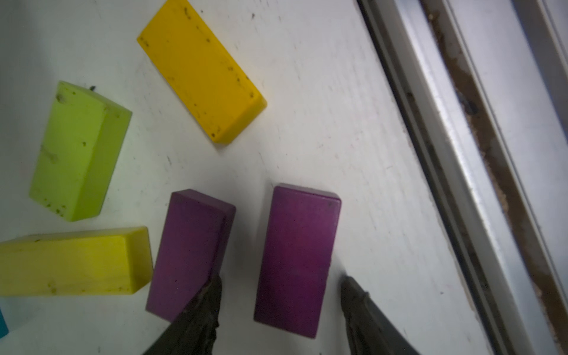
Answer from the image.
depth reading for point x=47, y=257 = 11 cm
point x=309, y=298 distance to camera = 9 cm
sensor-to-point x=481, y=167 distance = 9 cm
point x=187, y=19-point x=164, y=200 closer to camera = point x=187, y=19
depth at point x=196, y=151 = 11 cm
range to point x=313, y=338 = 9 cm
